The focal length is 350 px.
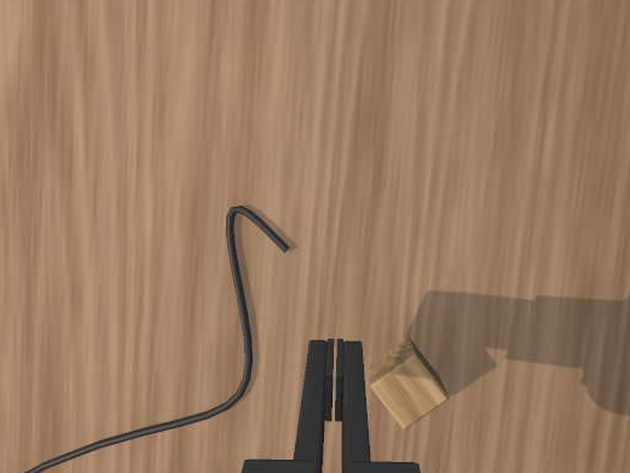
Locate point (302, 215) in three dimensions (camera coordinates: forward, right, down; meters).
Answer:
(0.170, -0.005, -0.010)

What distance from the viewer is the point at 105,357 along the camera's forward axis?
0.187 metres

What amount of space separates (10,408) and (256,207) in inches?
6.68

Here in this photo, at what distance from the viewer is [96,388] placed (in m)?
0.188

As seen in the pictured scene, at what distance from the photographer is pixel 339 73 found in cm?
16.5

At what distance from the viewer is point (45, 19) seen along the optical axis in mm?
184

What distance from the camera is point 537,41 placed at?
151 millimetres

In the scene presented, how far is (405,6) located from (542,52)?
0.065 m

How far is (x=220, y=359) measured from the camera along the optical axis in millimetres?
178

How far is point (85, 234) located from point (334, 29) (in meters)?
0.157

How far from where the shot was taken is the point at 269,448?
17.6 centimetres

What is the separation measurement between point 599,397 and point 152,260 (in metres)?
0.225

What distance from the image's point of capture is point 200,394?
180 mm

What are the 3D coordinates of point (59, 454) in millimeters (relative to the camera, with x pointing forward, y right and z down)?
(193, -133, 115)
